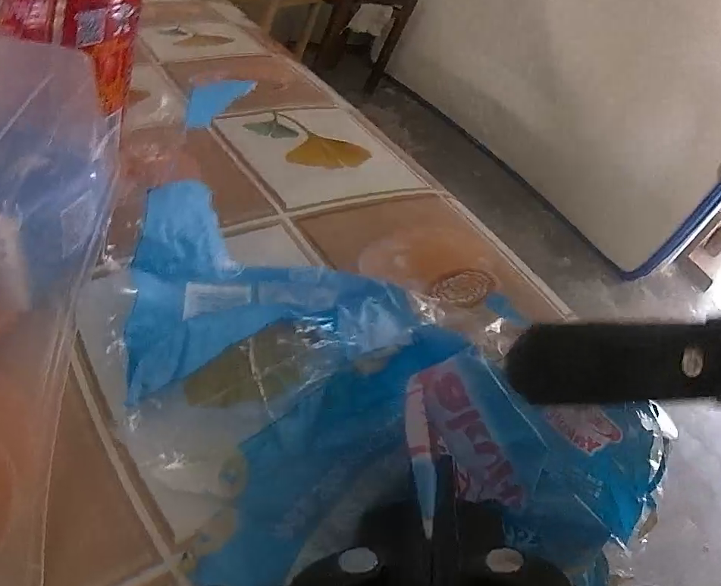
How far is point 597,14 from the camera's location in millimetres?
1208

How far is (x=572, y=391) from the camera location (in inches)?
2.96

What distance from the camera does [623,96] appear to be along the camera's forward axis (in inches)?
48.60

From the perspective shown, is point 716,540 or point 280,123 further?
point 716,540

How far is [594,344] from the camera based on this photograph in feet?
0.24

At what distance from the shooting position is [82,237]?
138mm

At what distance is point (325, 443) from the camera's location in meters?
0.11

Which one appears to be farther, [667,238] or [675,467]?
[667,238]

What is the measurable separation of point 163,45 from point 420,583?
1.161 feet

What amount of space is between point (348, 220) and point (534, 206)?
1438mm

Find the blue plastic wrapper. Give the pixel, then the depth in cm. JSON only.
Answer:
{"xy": [355, 420], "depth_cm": 11.3}

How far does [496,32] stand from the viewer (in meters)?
1.48

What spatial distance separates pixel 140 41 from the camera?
0.28m

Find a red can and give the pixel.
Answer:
(81, 34)

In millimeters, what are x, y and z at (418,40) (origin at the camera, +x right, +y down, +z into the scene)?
(196, -1056, 1726)

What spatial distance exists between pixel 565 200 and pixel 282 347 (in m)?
1.56

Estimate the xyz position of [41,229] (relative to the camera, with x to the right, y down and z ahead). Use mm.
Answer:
(-112, -26, 133)

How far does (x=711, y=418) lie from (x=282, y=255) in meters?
1.46

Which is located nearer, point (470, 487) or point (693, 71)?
point (470, 487)
